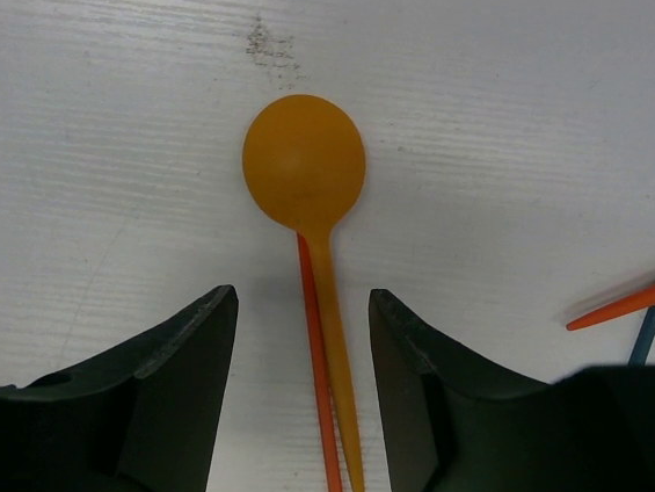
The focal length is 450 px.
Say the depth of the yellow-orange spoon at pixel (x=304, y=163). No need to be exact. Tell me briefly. Close to 149 mm.
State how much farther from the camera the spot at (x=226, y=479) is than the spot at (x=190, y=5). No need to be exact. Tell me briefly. The gap is 54 mm.
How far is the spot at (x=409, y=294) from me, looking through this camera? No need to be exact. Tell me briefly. Approximately 175 mm.
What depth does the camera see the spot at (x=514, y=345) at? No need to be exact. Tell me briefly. Maybe 187 mm.
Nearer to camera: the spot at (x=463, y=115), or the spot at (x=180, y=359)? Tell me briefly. the spot at (x=180, y=359)
